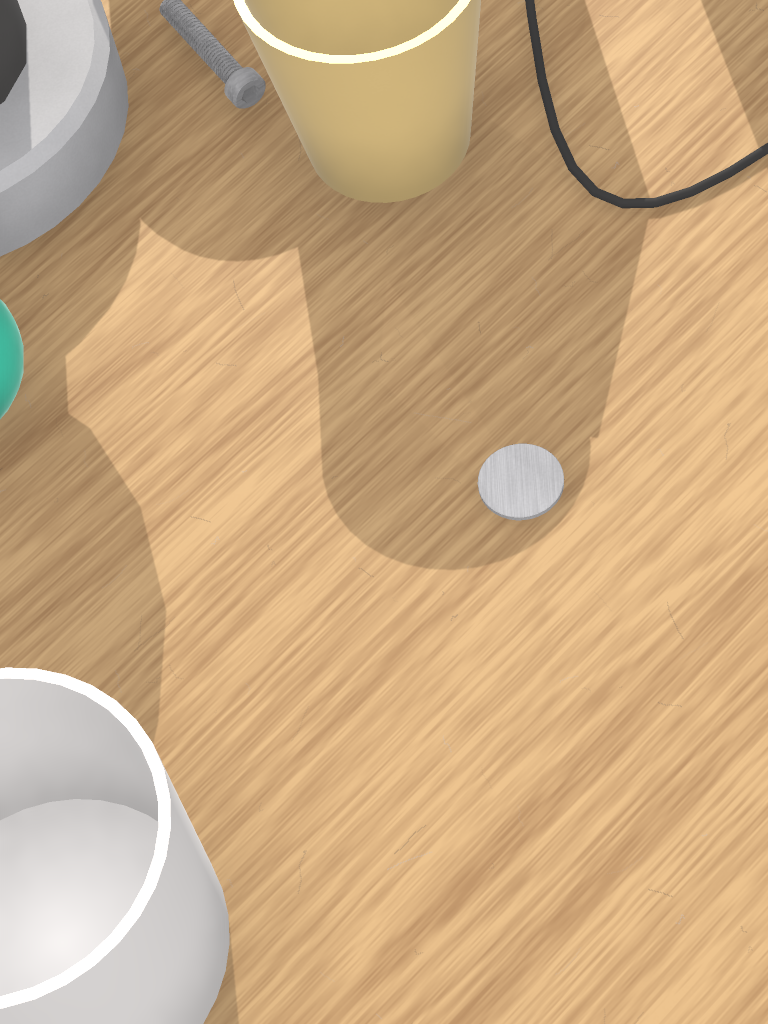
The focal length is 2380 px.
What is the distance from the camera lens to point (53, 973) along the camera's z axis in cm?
61.9

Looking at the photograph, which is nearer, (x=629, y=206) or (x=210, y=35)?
(x=629, y=206)

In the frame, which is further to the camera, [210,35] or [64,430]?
[210,35]

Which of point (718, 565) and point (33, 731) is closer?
point (33, 731)

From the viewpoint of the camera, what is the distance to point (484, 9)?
2.539 feet

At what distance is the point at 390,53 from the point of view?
66.7 centimetres

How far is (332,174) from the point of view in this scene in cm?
73.3

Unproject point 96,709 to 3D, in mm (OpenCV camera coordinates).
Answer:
(-70, 48, 580)

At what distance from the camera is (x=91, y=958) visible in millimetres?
541

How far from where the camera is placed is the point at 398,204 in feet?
2.42

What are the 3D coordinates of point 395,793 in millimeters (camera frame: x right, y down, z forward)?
(3, 75, 637)

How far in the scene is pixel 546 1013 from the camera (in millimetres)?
601

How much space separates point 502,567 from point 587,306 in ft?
0.30

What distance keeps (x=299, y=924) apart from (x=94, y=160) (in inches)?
10.19

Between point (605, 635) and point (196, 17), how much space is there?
261 millimetres

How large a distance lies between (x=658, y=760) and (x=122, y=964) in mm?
161

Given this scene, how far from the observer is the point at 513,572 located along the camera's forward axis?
667 mm

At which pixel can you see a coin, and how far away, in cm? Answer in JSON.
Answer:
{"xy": [521, 481], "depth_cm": 67.9}
